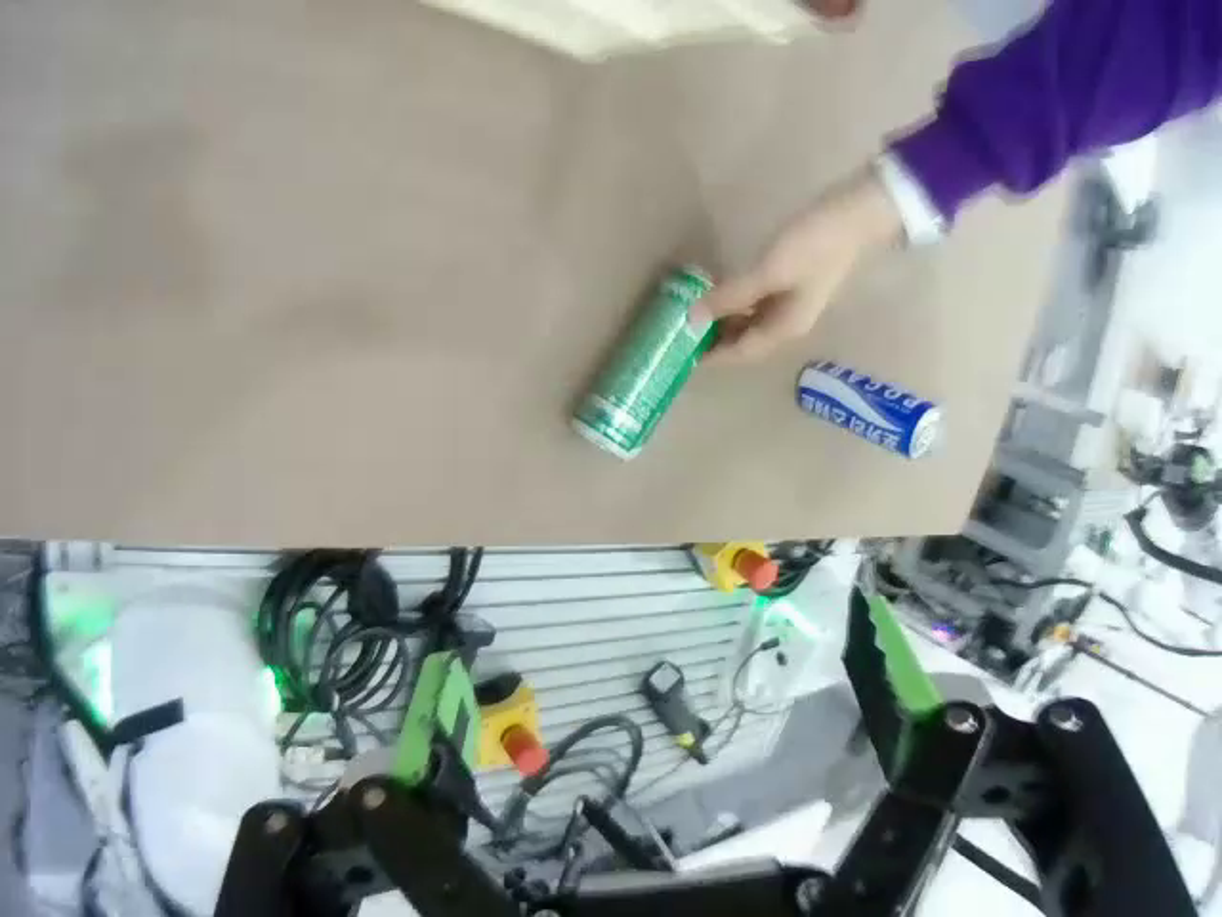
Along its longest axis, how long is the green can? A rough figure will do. 14 cm
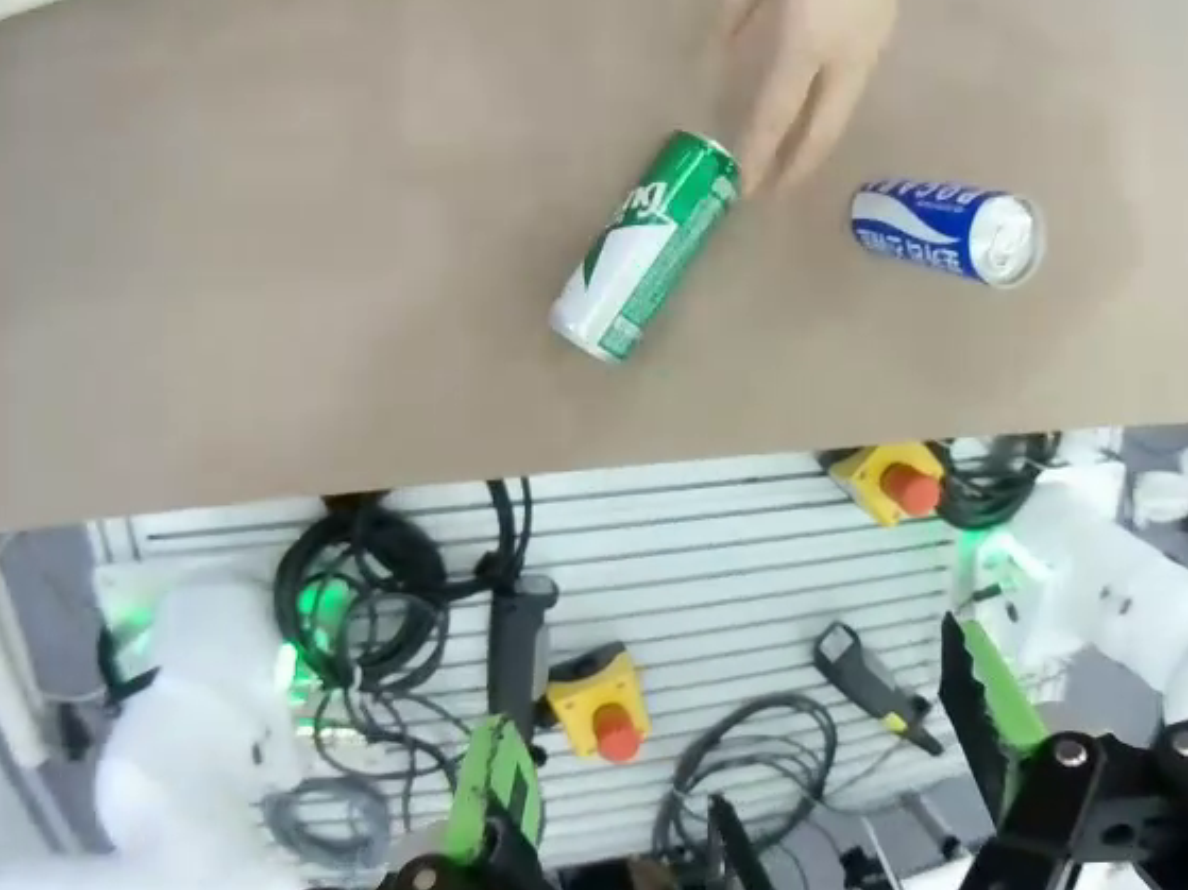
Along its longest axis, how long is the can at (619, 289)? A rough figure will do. 13 cm
